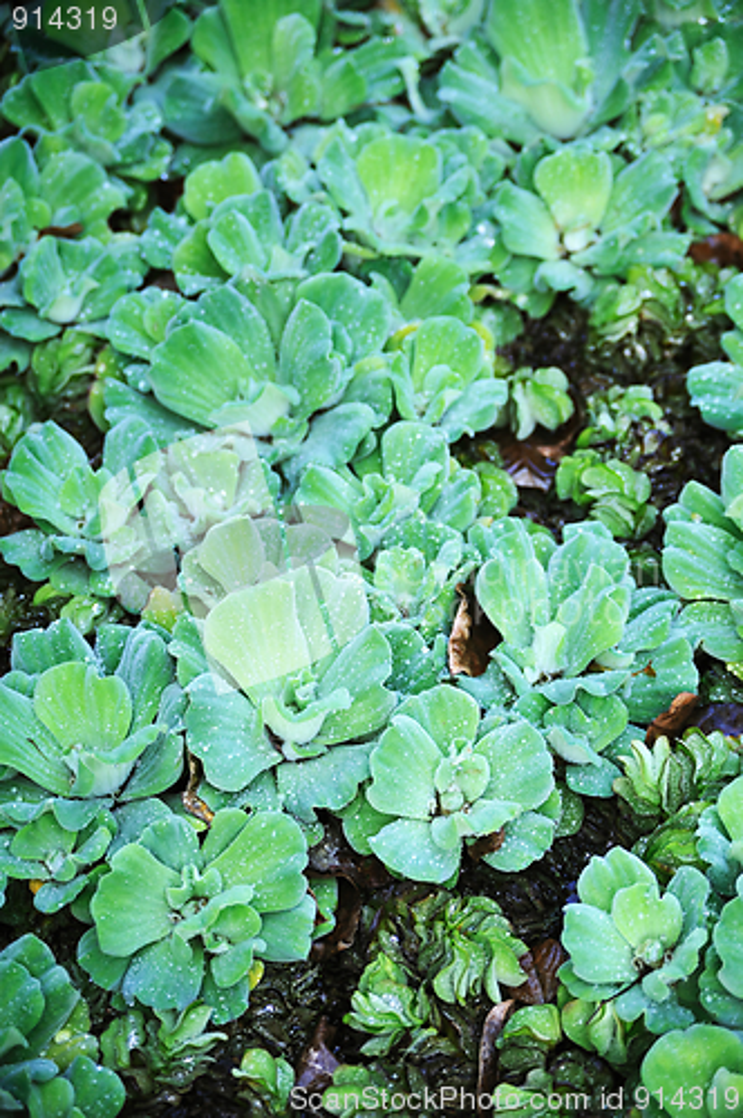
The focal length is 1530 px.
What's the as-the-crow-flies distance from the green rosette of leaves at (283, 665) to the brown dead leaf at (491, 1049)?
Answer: 18.6cm
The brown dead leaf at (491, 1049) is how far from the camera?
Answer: 62.5cm
